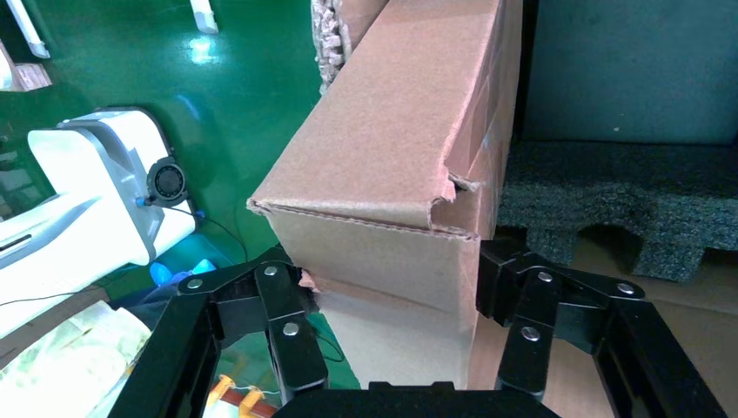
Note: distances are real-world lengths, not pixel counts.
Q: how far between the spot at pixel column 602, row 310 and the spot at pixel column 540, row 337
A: ~3.2 centimetres
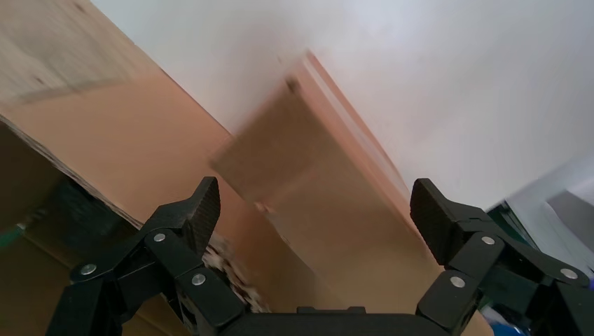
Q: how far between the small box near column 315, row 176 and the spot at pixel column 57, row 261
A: ~48.5 centimetres
